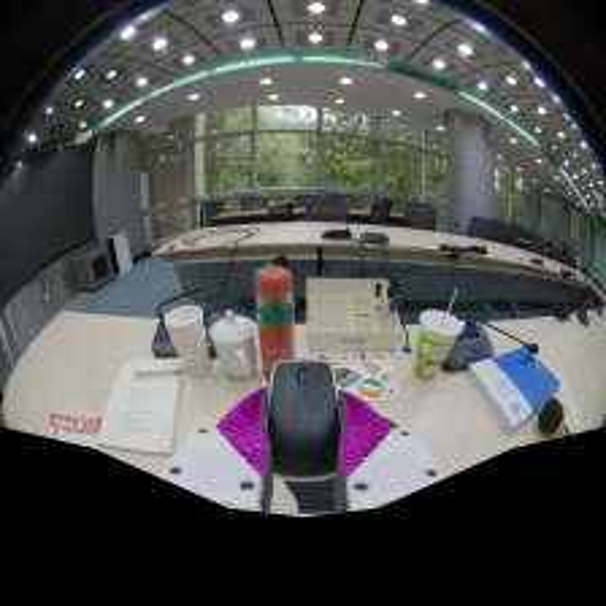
Input: Need to know the nearer one: pixel column 407, row 150 or pixel column 120, row 269.
Output: pixel column 120, row 269
Input: Need to know the nearer one: pixel column 225, row 142 or pixel column 455, row 182.
Output: pixel column 455, row 182
Input: Need to know the nearer one: pixel column 366, row 290 or pixel column 393, row 131.
Output: pixel column 366, row 290
Input: Report the depth value at pixel column 407, row 231. Report lengths in meters.
Output: 2.10
Input: Give me the direct distance from pixel column 407, row 150 to pixel column 455, row 182. Report lengths in meters.
Output: 2.01
